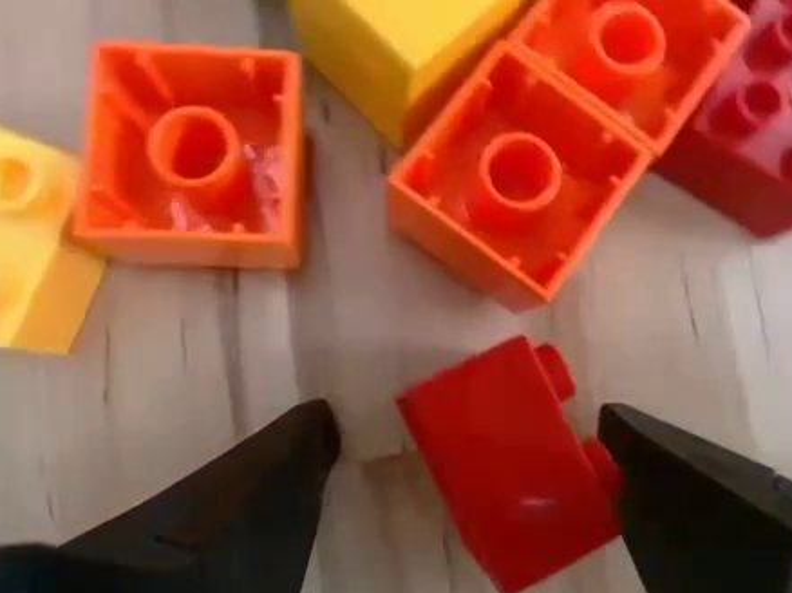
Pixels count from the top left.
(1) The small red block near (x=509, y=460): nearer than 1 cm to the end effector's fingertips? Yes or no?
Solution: no
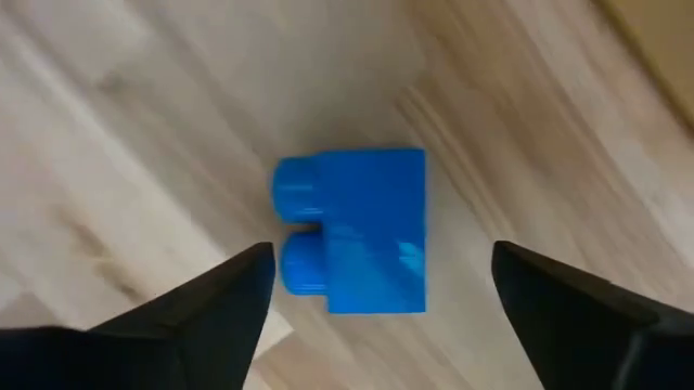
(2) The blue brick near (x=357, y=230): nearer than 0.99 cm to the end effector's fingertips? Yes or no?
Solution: no
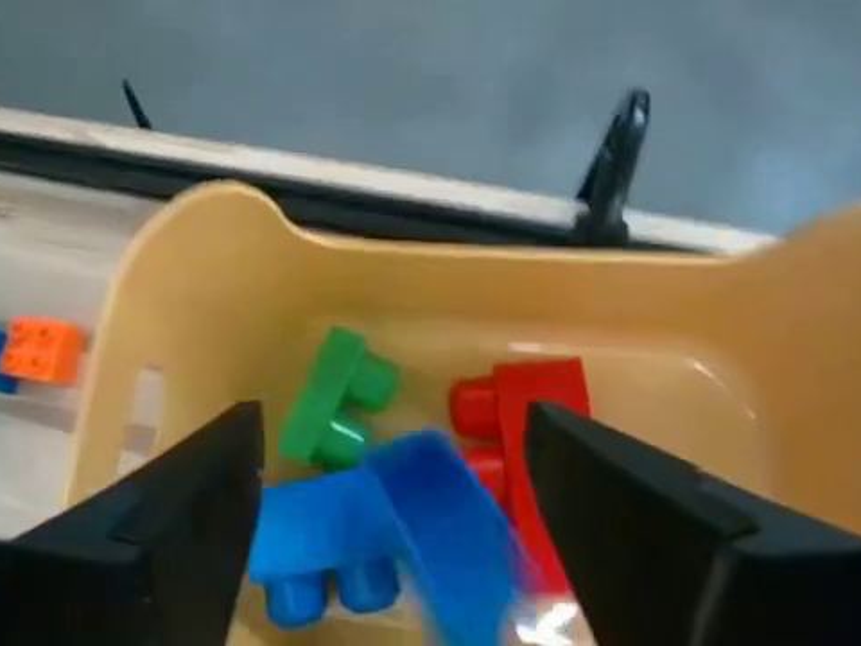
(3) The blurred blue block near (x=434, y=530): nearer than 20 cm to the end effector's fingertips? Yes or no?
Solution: yes
